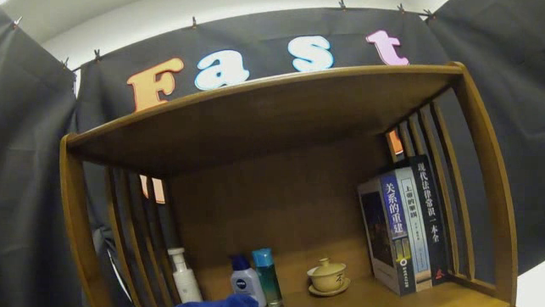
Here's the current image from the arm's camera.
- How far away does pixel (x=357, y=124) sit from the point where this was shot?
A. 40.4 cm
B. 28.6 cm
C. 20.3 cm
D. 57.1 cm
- D
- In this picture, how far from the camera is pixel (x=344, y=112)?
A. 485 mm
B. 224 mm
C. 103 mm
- A
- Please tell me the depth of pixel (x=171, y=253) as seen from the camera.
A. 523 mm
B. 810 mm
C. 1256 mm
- A
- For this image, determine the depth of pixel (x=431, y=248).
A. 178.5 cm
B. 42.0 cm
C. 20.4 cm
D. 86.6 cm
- B
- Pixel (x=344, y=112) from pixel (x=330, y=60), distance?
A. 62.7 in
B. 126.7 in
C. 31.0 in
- C
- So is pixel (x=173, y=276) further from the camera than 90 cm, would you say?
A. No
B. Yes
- A
